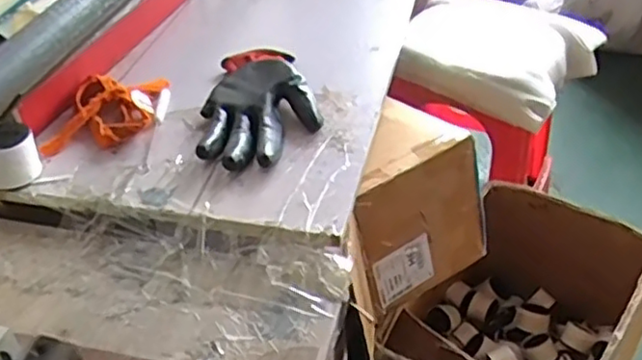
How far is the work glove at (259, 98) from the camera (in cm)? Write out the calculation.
Endpoints: (200, 114), (321, 115)
Real span ≈ 12.6 cm
Apparent span = √((321 - 200)² + (115 - 114)²) = 121 px
Focal length ≈ 640 px
Depth = focal length · real span / apparent span = 640 · 12.6 / 121 = 66.6 cm
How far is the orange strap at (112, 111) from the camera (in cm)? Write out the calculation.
Endpoints: (40, 154), (169, 82)
Real span ≈ 15.5 cm
Apparent span = √((169 - 40)² + (154 - 82)²) = 148 px
Depth = focal length · real span / apparent span = 640 · 15.5 / 148 = 67.0 cm
